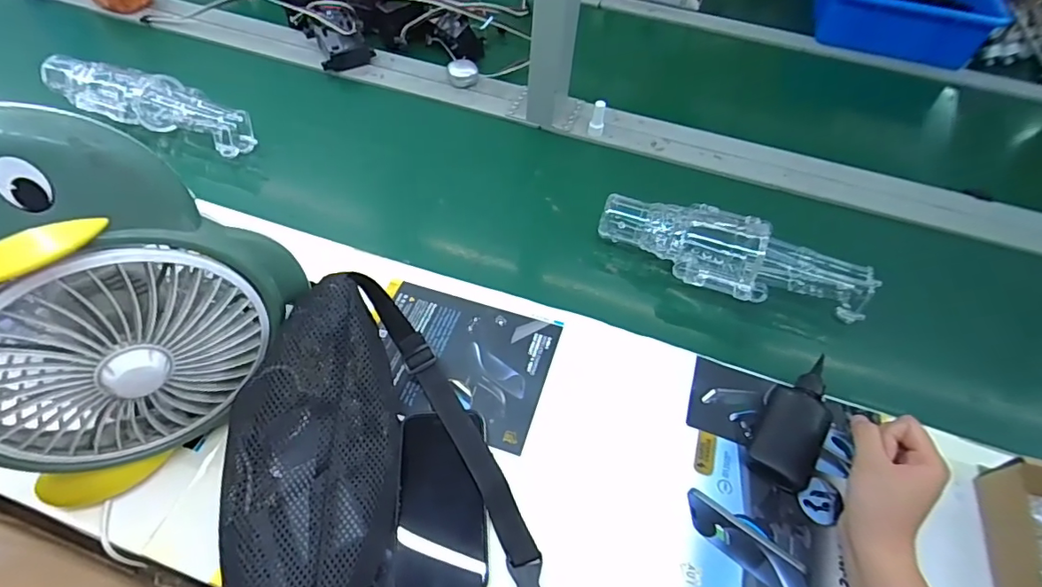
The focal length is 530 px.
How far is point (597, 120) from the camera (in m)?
0.730
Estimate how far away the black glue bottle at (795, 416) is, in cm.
49.2
